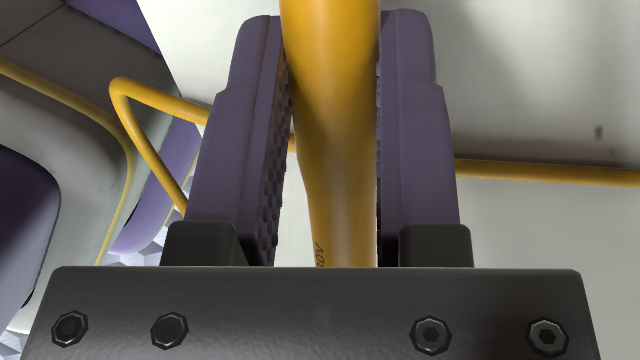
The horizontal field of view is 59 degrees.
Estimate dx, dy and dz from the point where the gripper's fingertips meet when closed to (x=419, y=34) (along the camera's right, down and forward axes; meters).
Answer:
(0.016, 0.002, -0.015)

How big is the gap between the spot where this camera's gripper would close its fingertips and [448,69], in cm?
3.9

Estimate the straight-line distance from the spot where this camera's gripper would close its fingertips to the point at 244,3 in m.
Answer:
0.034

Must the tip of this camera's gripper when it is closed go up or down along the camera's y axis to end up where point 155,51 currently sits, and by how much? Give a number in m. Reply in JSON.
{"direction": "up", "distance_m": 0.065}

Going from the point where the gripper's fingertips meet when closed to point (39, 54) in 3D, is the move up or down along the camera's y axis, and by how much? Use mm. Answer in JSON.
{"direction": "up", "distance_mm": 47}

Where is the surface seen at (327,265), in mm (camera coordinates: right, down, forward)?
(2, 21, 140)

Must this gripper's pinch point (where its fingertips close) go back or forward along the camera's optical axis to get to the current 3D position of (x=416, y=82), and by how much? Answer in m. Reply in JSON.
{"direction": "back", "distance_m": 0.023}

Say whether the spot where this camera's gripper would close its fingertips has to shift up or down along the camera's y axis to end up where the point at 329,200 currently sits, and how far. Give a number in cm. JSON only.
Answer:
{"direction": "down", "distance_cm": 3.5}

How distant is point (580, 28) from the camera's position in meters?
0.142

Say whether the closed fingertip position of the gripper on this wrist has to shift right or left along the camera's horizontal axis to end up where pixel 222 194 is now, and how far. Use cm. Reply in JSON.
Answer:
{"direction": "left", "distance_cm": 1.9}

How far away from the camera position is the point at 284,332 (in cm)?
6.8

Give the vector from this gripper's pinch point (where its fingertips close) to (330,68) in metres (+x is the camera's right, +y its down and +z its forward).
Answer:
(-0.001, 0.009, -0.016)

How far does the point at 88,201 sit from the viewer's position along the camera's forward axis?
0.341 meters

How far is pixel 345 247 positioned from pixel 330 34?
52 millimetres

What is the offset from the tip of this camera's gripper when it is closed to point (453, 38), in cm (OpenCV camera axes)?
(3.1, -0.6, 2.0)

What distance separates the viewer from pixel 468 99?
0.156 m

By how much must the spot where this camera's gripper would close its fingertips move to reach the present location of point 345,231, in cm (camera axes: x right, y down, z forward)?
(0.2, 4.3, 0.6)

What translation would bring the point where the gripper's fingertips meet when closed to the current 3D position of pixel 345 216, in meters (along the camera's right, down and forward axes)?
(0.002, 0.039, 0.004)
